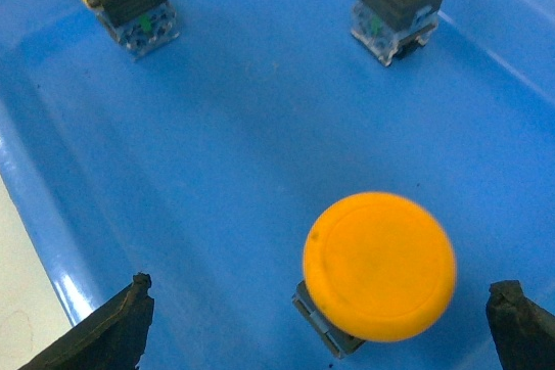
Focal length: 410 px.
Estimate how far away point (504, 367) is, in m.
0.094
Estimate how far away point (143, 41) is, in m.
0.222
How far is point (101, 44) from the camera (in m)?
0.234
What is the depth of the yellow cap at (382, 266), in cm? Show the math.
True size ≈ 3.8 cm
Endpoints: (303, 266), (456, 266)
Size in pixels = 456 − 303 = 153 px
Depth = focal length × true size ÷ size in pixels = 410 × 3.8 ÷ 153 = 10.2 cm
